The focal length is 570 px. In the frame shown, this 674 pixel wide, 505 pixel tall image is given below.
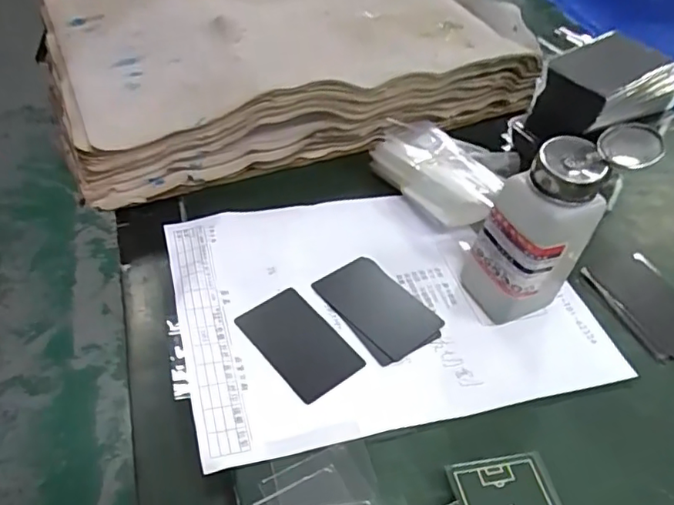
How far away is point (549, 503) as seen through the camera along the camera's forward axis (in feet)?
1.06

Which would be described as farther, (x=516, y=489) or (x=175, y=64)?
(x=175, y=64)

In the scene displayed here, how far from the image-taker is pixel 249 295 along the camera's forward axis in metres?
0.41

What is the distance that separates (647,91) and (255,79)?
30.6 cm

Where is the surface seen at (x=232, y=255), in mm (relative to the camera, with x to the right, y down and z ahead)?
(-81, 3, 432)

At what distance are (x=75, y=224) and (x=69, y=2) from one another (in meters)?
1.08

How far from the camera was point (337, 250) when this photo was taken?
45.0 cm

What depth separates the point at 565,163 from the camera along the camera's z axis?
0.35 metres

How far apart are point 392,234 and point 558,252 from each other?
137 millimetres

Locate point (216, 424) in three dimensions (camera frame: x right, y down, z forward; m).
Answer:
(-0.075, 0.107, 0.343)

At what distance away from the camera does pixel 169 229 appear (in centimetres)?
44.2

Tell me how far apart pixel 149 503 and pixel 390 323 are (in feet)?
0.65

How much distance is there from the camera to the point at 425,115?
54.9cm

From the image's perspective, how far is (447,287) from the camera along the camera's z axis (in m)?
0.44

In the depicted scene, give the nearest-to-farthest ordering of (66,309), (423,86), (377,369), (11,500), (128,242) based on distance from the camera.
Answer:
(377,369) → (128,242) → (423,86) → (11,500) → (66,309)

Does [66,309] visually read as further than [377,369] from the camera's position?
Yes

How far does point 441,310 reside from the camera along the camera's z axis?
42.2 centimetres

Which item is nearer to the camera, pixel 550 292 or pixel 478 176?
pixel 550 292

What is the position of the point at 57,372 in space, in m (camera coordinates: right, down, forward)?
(-0.616, 0.264, 1.193)

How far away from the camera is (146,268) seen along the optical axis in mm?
433

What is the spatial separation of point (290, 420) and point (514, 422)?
14.2 cm

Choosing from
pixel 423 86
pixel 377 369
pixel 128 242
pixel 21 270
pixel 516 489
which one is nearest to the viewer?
pixel 516 489

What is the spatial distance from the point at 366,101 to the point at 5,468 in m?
1.03
